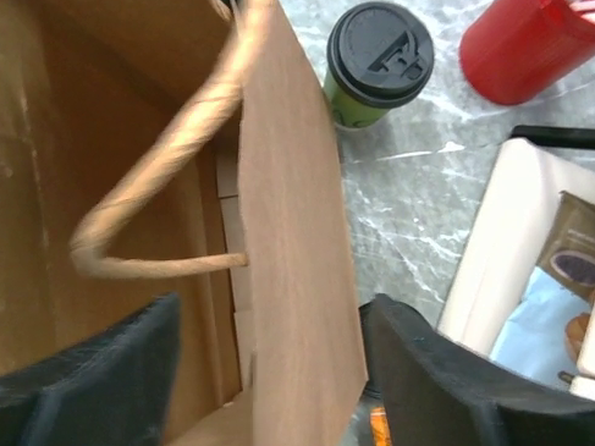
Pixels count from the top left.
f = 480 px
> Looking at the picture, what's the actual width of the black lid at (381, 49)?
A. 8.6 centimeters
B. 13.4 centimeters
A. 8.6 centimeters
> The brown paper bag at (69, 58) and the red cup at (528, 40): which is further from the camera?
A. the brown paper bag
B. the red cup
B. the red cup
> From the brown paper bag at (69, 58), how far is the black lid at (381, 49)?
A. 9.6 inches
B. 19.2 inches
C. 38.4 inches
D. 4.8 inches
A. 9.6 inches
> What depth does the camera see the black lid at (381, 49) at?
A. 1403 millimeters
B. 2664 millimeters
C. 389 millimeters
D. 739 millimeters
C. 389 millimeters
